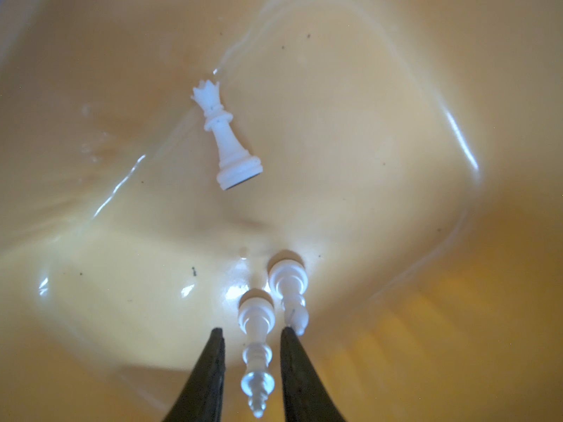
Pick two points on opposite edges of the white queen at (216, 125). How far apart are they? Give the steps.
Real span ≈ 3.9 cm
Edge pixels: (198, 87), (243, 180)
Span in the image = √((243 − 198)² + (180 − 87)²) = 103 px
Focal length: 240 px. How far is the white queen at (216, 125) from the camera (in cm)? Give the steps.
Depth = focal length × real span / span in the image = 240 × 3.9 / 103 = 9.1 cm
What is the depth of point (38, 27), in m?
0.098
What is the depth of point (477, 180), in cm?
11.0
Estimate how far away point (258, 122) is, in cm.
10.5
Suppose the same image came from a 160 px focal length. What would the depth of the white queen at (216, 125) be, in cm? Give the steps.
Depth = focal length × real span / span in the image = 160 × 3.9 / 103 = 6.1 cm
